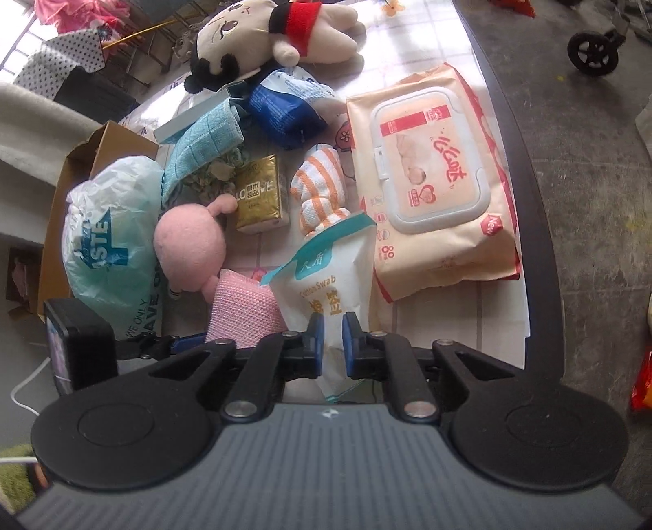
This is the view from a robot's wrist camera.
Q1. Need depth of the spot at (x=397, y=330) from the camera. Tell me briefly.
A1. The spot at (x=397, y=330) has a depth from the camera of 25.6 cm.

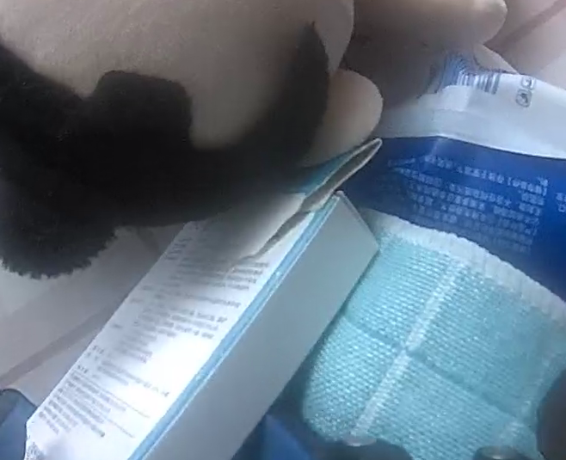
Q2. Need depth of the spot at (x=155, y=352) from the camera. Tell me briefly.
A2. The spot at (x=155, y=352) has a depth from the camera of 15.5 cm.

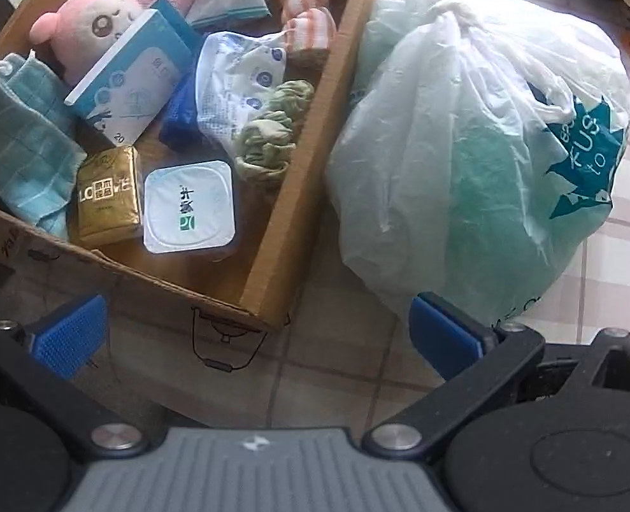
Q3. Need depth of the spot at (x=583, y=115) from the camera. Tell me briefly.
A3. The spot at (x=583, y=115) has a depth from the camera of 22.9 cm.

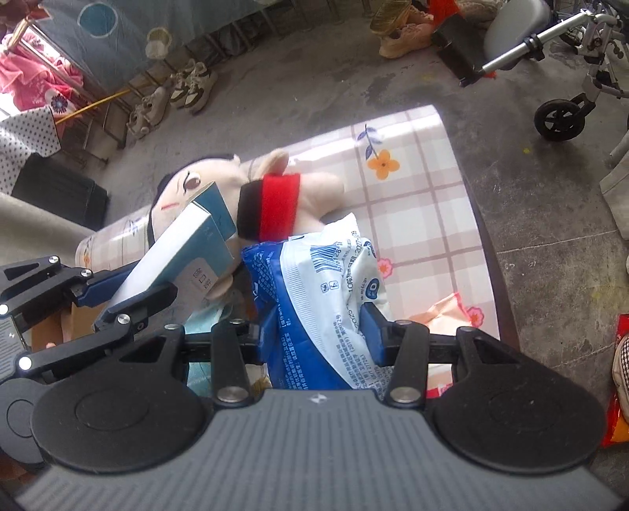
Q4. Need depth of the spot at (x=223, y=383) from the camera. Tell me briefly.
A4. The spot at (x=223, y=383) has a depth from the camera of 6.6 cm.

